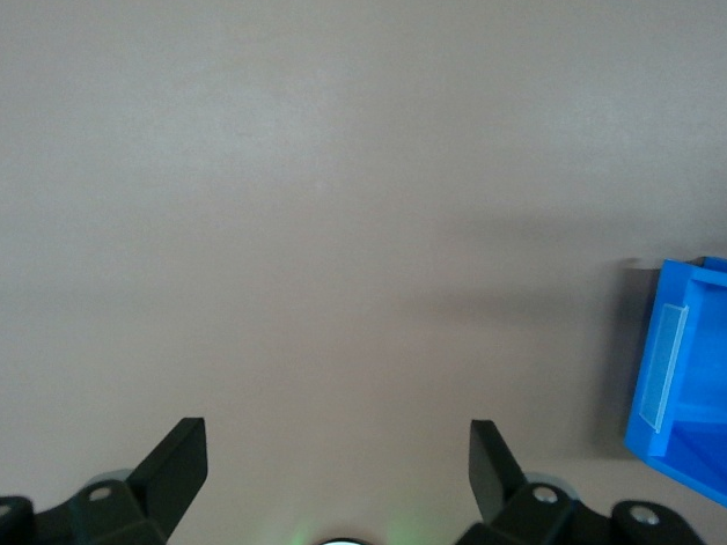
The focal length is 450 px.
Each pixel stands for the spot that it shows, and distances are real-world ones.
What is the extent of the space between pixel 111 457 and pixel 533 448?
0.610m

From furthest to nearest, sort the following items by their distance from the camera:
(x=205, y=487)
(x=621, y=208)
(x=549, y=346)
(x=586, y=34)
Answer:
(x=205, y=487), (x=549, y=346), (x=621, y=208), (x=586, y=34)

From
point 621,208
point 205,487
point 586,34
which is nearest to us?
point 586,34

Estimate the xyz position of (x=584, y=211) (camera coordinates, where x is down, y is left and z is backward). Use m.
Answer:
(-0.073, -0.265, -0.535)

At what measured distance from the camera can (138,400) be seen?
63.6 cm

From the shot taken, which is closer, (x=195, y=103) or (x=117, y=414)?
(x=195, y=103)

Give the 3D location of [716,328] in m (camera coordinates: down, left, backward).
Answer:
(0.069, -0.439, -0.549)

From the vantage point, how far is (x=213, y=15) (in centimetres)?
51.9

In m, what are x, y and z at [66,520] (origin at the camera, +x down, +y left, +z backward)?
(0.056, 0.067, -0.100)

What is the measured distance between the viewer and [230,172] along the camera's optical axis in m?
0.556

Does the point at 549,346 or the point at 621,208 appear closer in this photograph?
the point at 621,208

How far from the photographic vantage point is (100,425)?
2.129 ft

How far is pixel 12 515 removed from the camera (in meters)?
0.095

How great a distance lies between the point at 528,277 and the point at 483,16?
1.000 feet

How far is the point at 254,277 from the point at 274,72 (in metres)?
0.250

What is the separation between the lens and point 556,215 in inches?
21.19

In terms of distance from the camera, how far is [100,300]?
1.988ft

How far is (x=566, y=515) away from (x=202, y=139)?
0.558 metres

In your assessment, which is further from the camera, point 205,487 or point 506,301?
point 205,487

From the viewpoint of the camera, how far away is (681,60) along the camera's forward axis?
493 millimetres

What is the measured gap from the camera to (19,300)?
2.017 ft

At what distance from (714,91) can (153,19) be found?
64.4 cm

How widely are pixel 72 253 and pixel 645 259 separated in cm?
73.3
